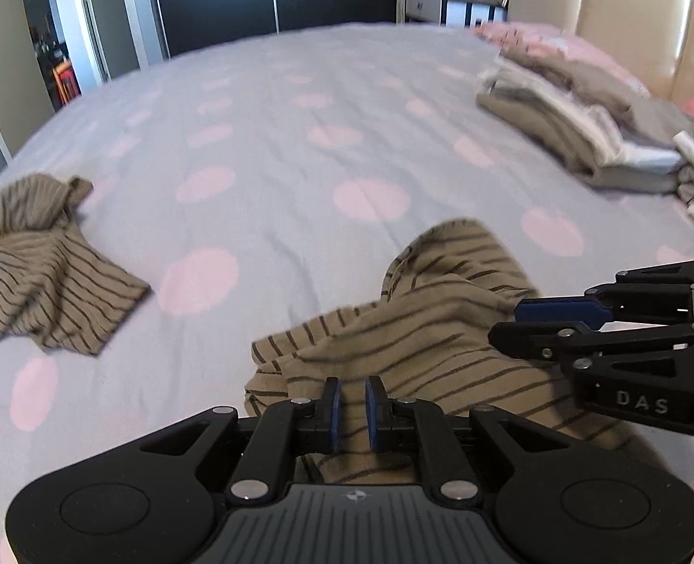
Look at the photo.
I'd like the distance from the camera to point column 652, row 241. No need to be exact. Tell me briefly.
In camera coordinates, point column 652, row 241 has a depth of 30cm.
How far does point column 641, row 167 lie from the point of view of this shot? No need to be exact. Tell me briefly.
Looking through the camera, point column 641, row 167 is about 33cm away.
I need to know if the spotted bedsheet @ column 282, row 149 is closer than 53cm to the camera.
Yes
